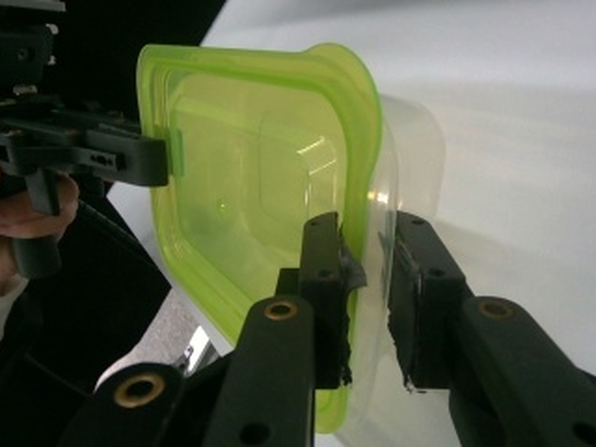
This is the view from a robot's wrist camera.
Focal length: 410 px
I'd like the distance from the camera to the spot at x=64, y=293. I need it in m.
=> about 1.207 meters
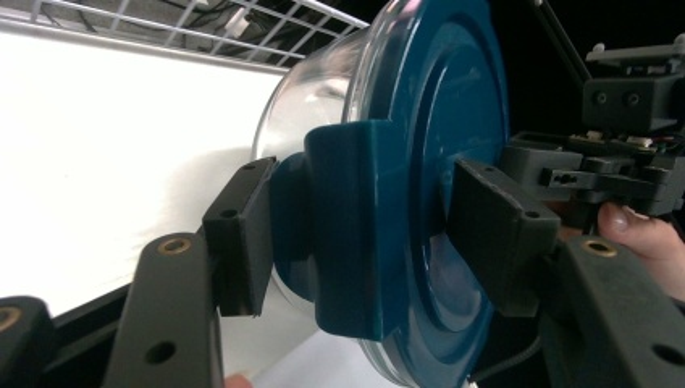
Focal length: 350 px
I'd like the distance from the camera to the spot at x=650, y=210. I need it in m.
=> about 0.170 meters
